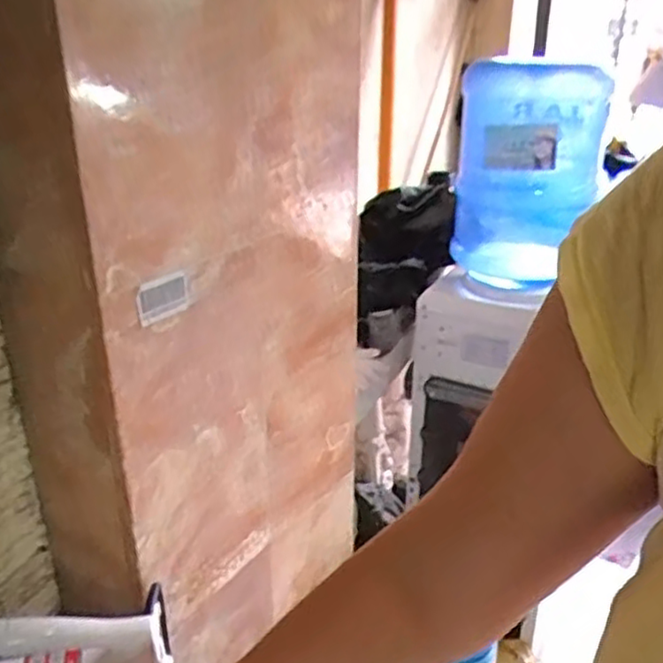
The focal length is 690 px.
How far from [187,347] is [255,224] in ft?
0.48

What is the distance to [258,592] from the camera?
2.912ft

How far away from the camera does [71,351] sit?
616mm

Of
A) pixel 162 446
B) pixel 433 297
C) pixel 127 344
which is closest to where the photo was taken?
pixel 127 344

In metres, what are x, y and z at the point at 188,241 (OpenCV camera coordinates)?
(-0.134, -0.084, 0.646)

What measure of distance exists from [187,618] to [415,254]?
859 millimetres

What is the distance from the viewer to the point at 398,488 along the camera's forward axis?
1.78 meters

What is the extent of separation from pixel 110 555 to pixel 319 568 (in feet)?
1.36

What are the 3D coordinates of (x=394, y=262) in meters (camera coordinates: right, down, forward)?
(0.126, -0.136, 1.367)

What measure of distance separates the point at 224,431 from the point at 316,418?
0.19 m

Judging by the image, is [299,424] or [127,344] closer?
[127,344]

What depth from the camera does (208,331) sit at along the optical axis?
0.69 metres

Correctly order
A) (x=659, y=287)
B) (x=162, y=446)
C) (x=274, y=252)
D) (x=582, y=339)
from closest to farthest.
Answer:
1. (x=659, y=287)
2. (x=582, y=339)
3. (x=162, y=446)
4. (x=274, y=252)

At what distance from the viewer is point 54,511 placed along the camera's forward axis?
0.76 m

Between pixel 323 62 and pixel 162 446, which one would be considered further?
pixel 323 62

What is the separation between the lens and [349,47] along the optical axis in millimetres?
812

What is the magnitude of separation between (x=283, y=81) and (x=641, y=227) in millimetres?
562

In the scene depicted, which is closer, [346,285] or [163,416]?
[163,416]

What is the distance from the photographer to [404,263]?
137.8 cm

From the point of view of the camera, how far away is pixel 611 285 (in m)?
0.24

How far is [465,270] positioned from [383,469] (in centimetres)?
60.6

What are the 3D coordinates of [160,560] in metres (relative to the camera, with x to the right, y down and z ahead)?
(-0.176, 0.236, 0.708)

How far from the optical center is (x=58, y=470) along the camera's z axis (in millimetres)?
730
